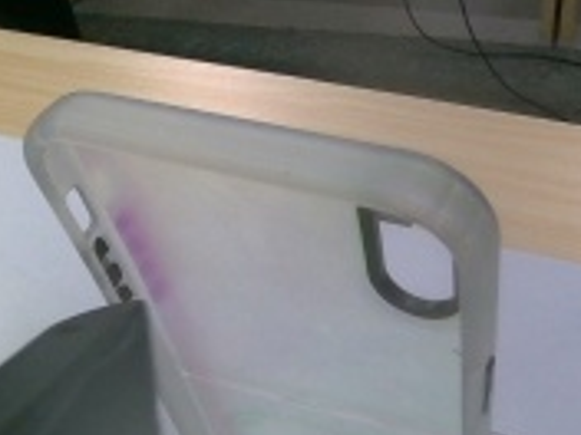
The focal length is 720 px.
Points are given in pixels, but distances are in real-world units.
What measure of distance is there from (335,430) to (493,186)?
193 millimetres

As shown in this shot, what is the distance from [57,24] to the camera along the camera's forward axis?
4.764 feet

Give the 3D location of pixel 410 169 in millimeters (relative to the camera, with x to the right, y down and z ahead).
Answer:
(15, -6, 90)

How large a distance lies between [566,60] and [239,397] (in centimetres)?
143.1

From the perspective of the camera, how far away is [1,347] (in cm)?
27.8

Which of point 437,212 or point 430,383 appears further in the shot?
point 430,383

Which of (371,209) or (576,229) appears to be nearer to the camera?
(371,209)

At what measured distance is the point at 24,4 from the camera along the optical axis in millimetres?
1434

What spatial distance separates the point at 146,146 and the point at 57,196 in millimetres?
23

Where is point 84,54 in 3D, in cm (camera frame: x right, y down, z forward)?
(-11.7, -9.3, 45.1)

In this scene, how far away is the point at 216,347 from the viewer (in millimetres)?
149

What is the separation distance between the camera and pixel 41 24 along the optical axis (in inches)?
57.54

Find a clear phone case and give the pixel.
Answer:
(288, 370)

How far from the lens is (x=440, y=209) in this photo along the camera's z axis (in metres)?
0.09

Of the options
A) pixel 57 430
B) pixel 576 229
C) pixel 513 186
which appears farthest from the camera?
pixel 513 186

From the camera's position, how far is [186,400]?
170 mm

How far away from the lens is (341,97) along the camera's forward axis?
384mm

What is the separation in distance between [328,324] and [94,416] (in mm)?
53
